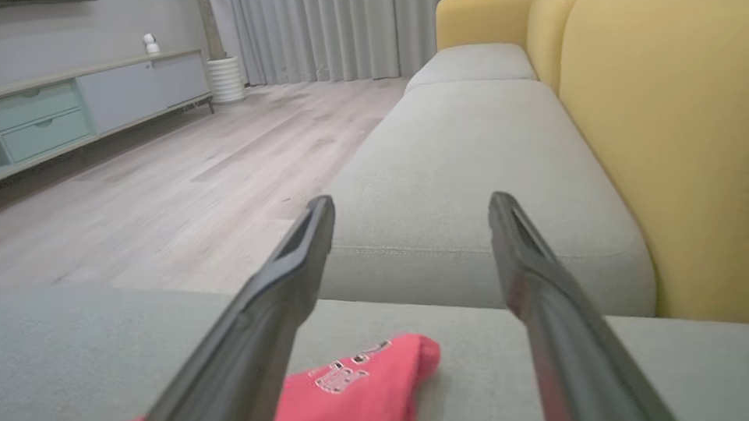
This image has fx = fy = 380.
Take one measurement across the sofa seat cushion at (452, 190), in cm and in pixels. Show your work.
Real span ≈ 51.3 cm
Endpoints: (331, 184), (620, 200)
Span in the image = √((620 − 331)² + (200 − 184)²) = 289 px
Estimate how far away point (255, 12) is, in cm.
378.0
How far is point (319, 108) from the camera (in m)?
2.880
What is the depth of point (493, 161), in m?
0.747
